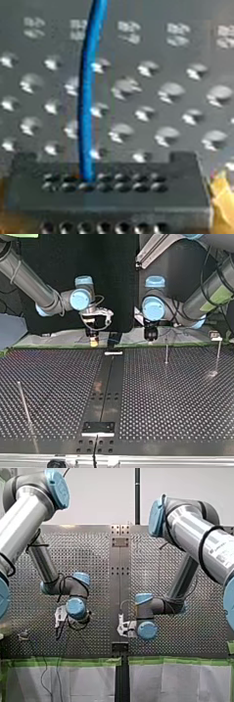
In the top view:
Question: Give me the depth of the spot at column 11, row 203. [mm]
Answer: ~125 millimeters

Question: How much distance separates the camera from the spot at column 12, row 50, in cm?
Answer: ~25.2 centimeters

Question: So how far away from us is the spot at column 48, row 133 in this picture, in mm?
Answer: ~263 millimeters

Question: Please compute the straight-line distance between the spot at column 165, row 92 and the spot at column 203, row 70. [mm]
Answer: ~18 millimeters

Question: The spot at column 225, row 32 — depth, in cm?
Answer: ~23.8 centimeters

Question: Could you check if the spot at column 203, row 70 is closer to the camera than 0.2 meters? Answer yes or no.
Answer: no

